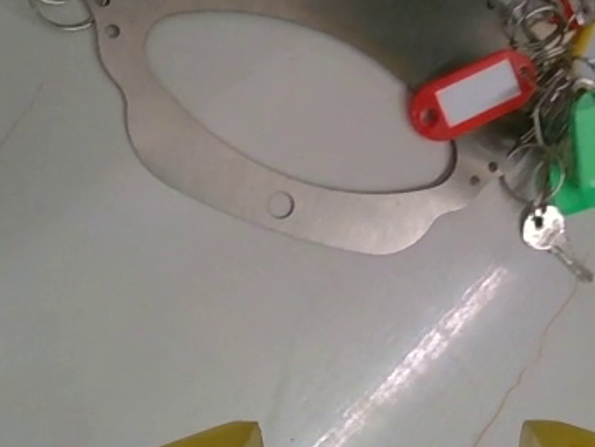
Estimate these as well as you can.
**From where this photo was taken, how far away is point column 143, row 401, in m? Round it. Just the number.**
0.21

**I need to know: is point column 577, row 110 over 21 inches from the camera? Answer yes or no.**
no

